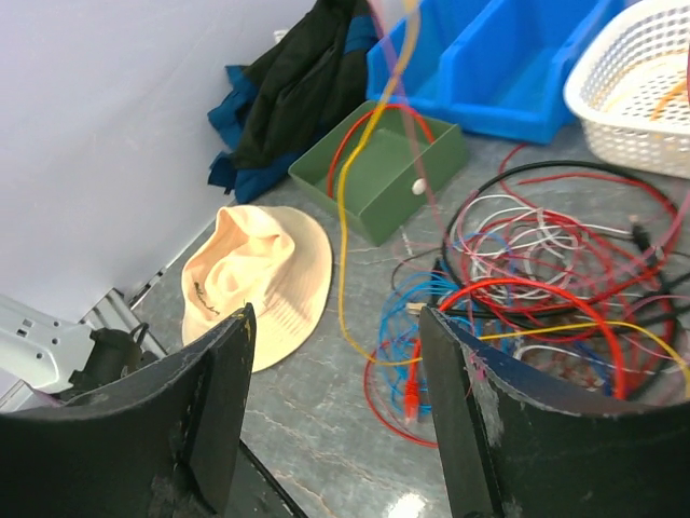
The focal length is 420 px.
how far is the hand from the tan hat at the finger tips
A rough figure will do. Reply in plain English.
0.43 m away.
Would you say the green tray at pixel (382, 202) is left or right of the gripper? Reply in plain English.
Right, I think.
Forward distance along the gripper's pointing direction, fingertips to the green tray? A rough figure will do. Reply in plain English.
That'd be 0.32 m.
